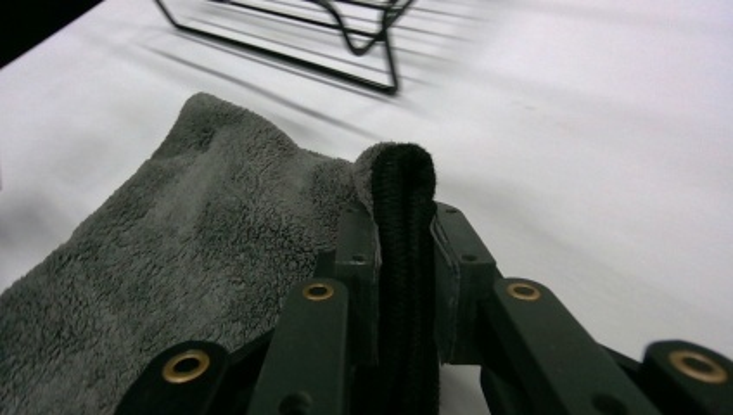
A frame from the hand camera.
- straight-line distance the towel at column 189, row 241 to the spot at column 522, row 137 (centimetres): 14.0
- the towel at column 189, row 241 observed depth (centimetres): 14.7
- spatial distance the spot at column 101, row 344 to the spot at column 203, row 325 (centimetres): 4.2
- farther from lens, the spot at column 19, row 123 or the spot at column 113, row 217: spot at column 19, row 123
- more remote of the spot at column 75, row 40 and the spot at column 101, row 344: spot at column 75, row 40
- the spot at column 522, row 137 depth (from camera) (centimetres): 15.2
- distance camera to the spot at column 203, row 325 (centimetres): 11.9
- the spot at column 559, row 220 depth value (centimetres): 13.0
